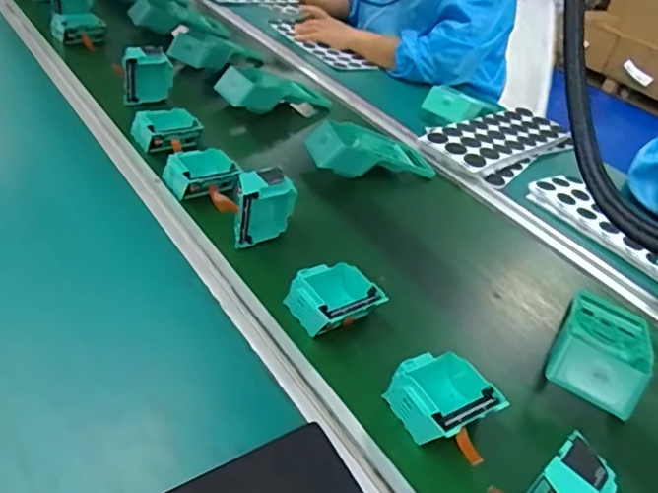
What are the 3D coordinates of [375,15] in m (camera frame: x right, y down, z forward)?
(0.108, -0.535, 1.298)

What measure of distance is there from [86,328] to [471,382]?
69.3cm

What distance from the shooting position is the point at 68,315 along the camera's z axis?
3.075 ft

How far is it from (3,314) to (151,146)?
445 mm

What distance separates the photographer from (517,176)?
0.865m

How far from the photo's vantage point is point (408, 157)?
850mm

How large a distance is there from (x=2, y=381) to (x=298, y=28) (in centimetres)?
94.1

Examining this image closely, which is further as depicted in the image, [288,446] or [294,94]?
[294,94]

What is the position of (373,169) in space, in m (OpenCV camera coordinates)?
(0.065, -0.113, 0.817)

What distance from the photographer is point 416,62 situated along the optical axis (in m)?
1.125

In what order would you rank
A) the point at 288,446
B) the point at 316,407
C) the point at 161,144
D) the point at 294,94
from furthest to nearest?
the point at 294,94 > the point at 161,144 > the point at 316,407 > the point at 288,446

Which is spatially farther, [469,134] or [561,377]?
[469,134]

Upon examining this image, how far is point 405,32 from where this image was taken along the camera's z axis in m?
1.153

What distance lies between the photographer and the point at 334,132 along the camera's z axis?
79.0 centimetres

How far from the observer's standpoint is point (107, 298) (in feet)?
3.032

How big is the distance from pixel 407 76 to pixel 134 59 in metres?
0.548

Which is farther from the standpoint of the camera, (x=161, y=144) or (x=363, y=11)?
(x=363, y=11)

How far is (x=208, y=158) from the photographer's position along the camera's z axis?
2.296 ft

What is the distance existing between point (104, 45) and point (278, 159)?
1.654 ft

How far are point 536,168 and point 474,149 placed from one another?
0.113 meters

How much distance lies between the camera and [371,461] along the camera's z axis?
436 millimetres

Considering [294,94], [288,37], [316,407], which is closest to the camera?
[316,407]

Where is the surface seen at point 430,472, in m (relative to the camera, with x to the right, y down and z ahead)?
(0.082, 0.182, 0.453)
